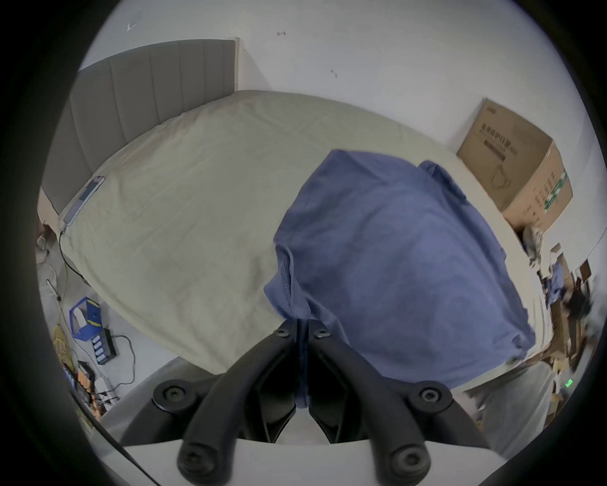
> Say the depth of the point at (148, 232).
roughly 18.2cm
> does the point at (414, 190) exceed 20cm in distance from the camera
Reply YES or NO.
YES
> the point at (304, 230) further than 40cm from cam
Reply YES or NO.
NO
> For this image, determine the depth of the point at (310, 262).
roughly 19.1cm
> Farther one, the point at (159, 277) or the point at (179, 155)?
the point at (179, 155)
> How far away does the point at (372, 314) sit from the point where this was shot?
roughly 17.0cm
